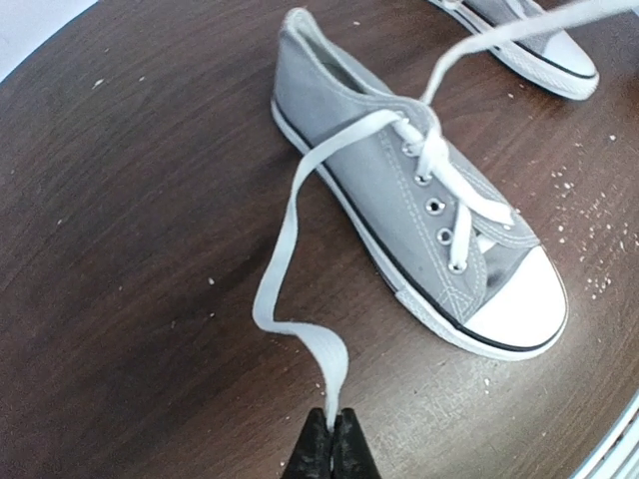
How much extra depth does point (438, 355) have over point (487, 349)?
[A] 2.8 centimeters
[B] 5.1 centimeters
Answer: A
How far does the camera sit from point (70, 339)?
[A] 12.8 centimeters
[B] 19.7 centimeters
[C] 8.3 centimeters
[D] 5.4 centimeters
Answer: B
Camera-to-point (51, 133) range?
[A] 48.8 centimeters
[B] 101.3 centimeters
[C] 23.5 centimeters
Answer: C
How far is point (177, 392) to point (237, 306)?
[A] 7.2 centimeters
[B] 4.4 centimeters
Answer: A
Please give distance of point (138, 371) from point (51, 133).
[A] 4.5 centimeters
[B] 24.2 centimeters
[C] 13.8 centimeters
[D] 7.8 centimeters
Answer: B
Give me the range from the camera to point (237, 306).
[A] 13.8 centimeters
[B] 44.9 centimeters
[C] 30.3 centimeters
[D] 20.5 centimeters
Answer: D
